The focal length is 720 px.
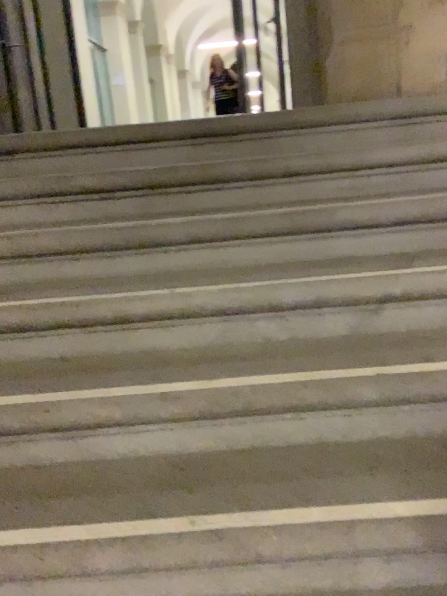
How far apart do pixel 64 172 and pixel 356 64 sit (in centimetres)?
122

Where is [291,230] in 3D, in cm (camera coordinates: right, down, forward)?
(20, -20, 215)

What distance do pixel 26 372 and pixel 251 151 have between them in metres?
1.14

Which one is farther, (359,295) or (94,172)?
(94,172)

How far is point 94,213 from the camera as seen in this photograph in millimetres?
2259

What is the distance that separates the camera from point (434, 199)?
2150mm

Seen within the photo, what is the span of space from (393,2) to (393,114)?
40cm

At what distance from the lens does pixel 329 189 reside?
231 centimetres

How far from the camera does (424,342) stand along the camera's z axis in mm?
1697

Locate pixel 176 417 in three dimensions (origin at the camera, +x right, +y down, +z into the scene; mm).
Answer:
(-102, 258, 1558)

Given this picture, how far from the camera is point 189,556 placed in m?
1.27

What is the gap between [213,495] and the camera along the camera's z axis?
1373mm

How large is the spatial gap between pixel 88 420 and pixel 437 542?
0.79m

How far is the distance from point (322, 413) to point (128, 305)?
2.03 feet

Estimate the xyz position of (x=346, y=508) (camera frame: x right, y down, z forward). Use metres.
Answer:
(0.22, 0.37, 1.24)

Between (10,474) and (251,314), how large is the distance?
0.68m

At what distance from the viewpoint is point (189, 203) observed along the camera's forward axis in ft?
7.53

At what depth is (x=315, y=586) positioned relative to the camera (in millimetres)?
1267

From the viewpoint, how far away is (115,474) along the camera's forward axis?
149cm
